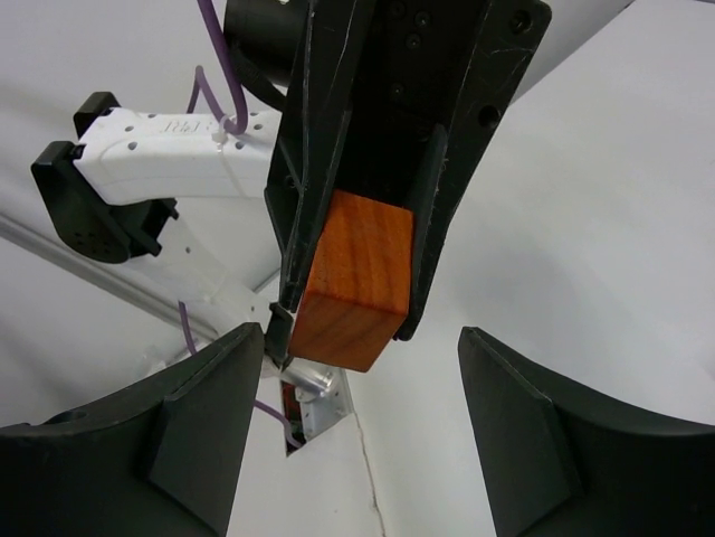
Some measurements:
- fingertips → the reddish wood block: 2.8 cm
